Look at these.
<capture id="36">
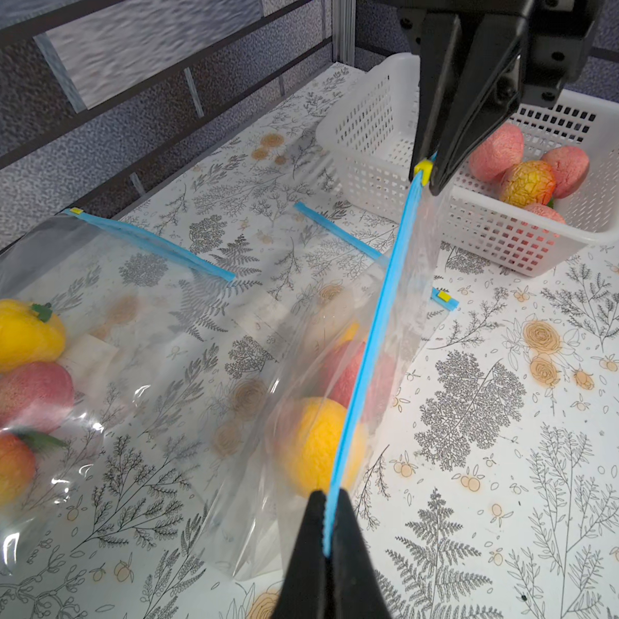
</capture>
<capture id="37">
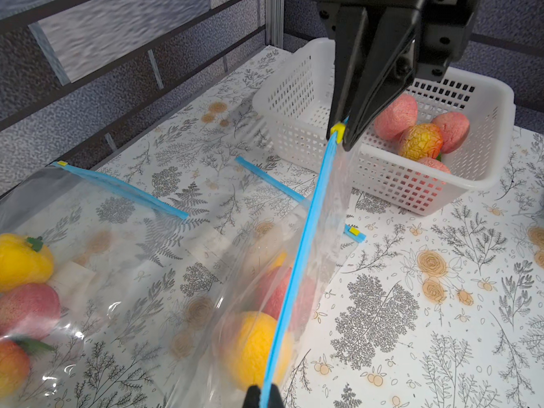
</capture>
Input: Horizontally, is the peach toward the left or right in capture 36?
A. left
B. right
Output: A
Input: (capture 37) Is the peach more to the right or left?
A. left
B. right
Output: A
